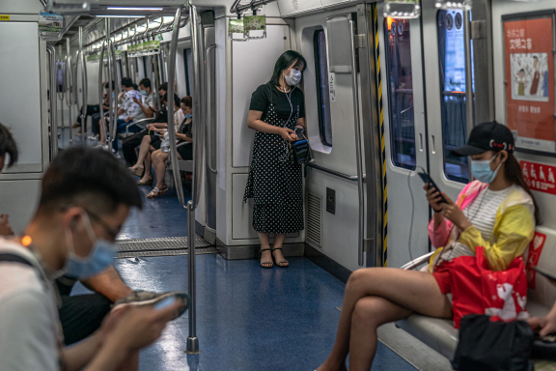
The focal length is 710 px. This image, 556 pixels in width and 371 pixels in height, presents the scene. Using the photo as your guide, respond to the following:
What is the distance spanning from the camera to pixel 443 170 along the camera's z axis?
4334mm

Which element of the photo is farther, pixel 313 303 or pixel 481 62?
pixel 313 303

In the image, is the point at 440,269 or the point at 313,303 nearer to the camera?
the point at 440,269

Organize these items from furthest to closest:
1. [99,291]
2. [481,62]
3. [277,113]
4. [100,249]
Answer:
[277,113] > [481,62] > [99,291] > [100,249]

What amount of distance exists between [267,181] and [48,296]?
4.59 m

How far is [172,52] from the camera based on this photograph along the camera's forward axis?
3.86m

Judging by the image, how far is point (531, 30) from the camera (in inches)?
129

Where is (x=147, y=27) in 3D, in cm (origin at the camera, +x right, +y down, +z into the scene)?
(-202, -244, 1099)

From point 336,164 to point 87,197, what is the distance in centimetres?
435

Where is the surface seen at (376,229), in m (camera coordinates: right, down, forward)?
(0.70, 0.31, 5.04)

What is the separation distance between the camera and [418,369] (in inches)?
155

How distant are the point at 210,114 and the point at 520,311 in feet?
14.2

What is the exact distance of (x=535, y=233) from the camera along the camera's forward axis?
333 centimetres

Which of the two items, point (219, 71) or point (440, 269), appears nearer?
point (440, 269)

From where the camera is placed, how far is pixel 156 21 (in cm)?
1093

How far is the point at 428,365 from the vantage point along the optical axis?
3.99 meters

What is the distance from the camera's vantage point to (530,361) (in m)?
2.70

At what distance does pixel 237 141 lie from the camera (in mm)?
6288

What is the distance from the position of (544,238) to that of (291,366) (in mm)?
1575

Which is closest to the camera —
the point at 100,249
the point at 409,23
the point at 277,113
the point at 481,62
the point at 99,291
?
the point at 100,249

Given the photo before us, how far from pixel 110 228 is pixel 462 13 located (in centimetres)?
291

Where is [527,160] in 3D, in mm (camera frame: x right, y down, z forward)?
(1196, -118, 3432)

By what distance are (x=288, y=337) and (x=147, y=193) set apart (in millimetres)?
6120
